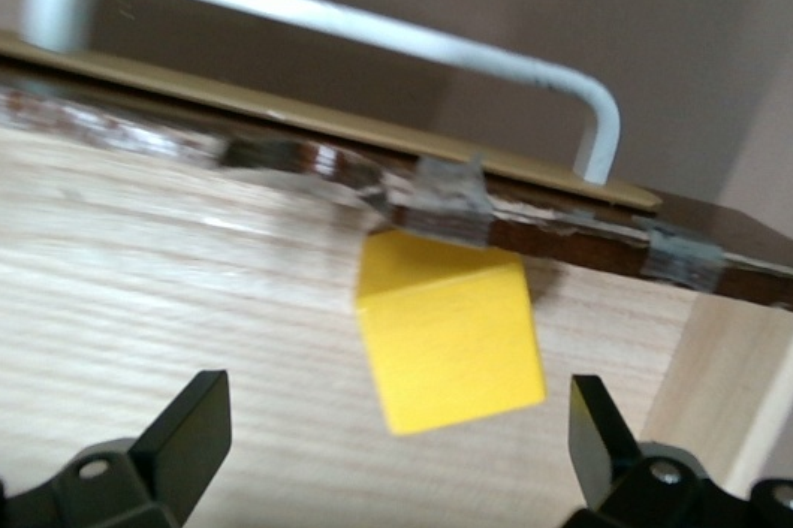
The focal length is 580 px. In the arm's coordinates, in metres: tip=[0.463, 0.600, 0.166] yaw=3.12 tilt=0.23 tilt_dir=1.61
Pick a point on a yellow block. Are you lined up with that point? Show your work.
Yellow block: at (448, 334)
Where the gripper would land: (408, 339)
Gap right in the image ≈ 0.013 m
Gap up in the image ≈ 0.001 m
Image right, in the arm's axes = (cos(yaw), sin(yaw)) = (cos(3.12), sin(3.12)) = (-1.000, 0.022)
Image up, in the arm's axes = (-sin(yaw), cos(yaw)) = (-0.022, -1.000)
Move = gap right × image right + gap up × image up = 0.013 × (-1.000, 0.022) + 0.001 × (-0.022, -1.000) = (-0.013, -0.001) m
Target = tip + move = (0.463, 0.600) + (-0.013, -0.001) = (0.450, 0.599) m
Length of the move = √((-0.013)² + (-0.001)²) = 0.013 m
Lined up (within 0.02 m)? 0.013 < 0.02, so yes
